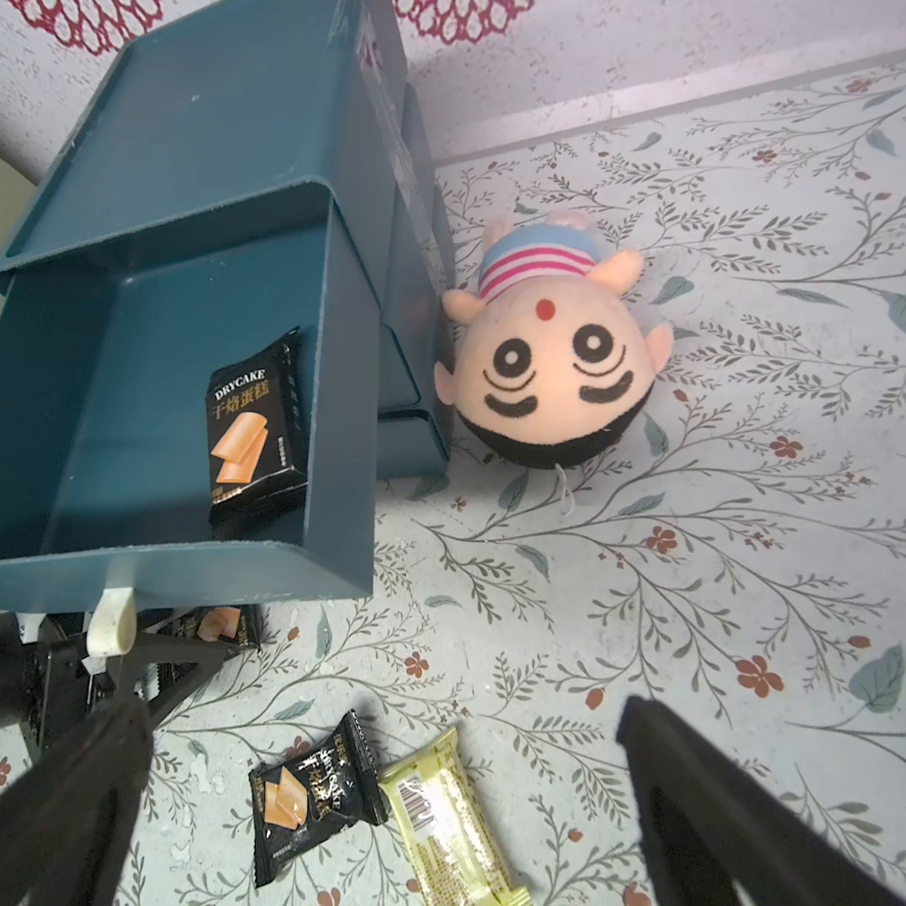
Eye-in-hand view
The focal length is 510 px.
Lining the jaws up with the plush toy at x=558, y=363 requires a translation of 4 inches to the right and 0 inches up.
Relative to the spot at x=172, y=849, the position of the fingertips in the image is higher.
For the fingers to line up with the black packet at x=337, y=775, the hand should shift 1 inch to the left.
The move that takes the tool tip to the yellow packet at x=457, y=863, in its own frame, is 1 inch to the right, 8 inches down and 3 inches forward.
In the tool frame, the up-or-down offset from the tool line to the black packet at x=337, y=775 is 8 inches down.
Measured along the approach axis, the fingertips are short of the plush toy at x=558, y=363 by 8 inches.
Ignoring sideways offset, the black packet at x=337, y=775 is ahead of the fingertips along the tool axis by 5 inches.
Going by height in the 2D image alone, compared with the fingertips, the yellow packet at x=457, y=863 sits lower.
